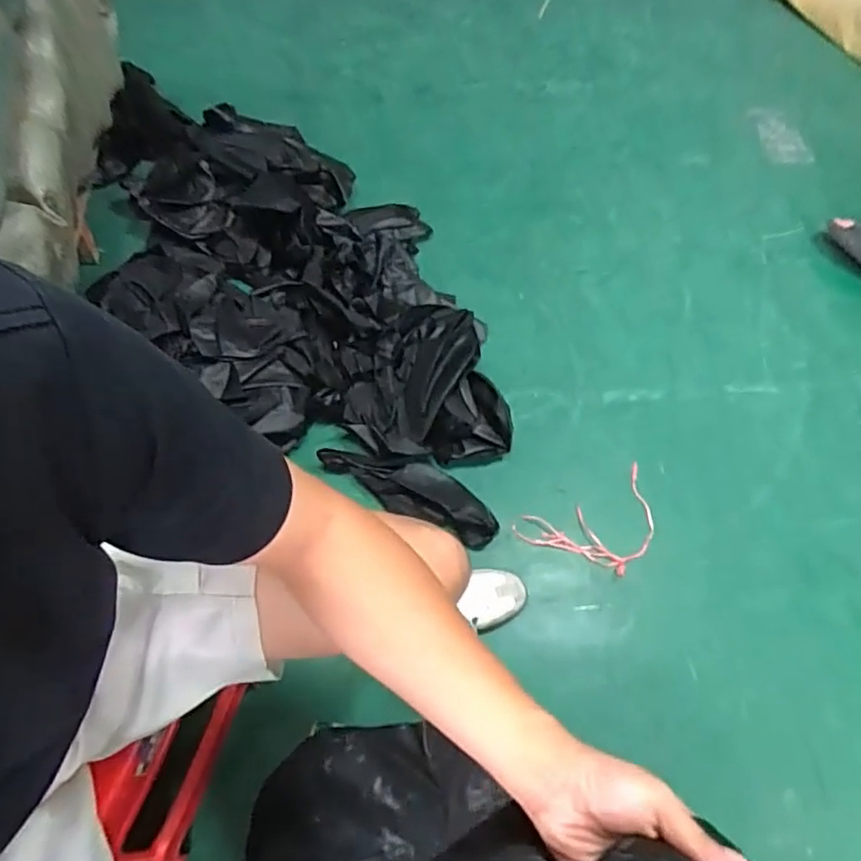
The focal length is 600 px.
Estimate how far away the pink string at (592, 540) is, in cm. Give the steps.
Edges: (513, 533), (638, 473)
Real size ~ 25.7 cm
Apparent size = sqrt((638 - 513)**2 + (533 - 473)**2) = 139 px
Depth = focal length * real size / apparent size = 600 * 25.7 / 139 = 110.9 cm
